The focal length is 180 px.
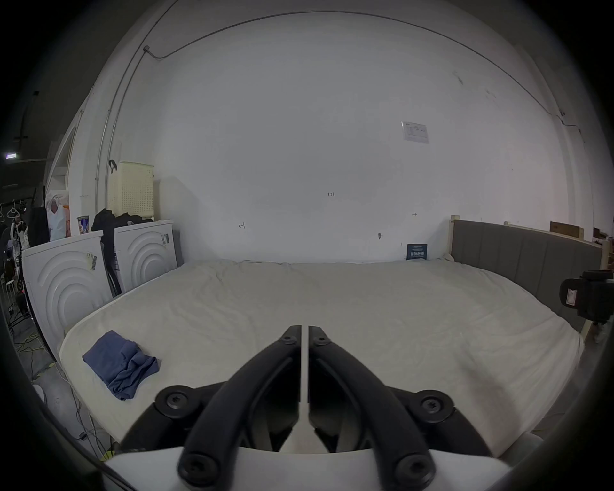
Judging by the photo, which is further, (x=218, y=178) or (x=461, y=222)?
(x=218, y=178)

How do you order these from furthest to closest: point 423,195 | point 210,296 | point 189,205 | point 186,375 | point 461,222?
point 189,205, point 423,195, point 461,222, point 210,296, point 186,375

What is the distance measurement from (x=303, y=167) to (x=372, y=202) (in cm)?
53.0

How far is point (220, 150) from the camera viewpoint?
1181mm

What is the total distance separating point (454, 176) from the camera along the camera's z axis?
3.519ft

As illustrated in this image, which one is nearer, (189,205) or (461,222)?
(461,222)

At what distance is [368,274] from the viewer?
3.100 ft

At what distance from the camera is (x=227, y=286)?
31.34 inches

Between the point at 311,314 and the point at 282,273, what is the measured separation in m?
0.451

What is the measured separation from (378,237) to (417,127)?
942 millimetres

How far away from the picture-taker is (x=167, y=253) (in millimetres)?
1141

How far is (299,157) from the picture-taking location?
115.8cm

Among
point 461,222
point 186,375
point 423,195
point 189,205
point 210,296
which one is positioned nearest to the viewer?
point 186,375

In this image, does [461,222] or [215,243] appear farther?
[215,243]

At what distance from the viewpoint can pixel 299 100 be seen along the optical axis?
1067 mm

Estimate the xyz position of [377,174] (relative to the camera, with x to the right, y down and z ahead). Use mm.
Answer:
(485, -498, 1140)

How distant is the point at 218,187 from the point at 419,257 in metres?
1.609

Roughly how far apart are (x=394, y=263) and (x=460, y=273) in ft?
1.441

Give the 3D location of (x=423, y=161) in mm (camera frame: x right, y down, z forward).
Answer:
(866, -633, 1085)

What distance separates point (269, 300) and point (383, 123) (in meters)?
1.369

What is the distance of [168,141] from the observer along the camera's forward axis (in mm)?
1188

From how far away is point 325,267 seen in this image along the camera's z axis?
3.605ft

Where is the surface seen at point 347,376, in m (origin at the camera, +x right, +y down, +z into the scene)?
(0.016, 0.052, 0.060)
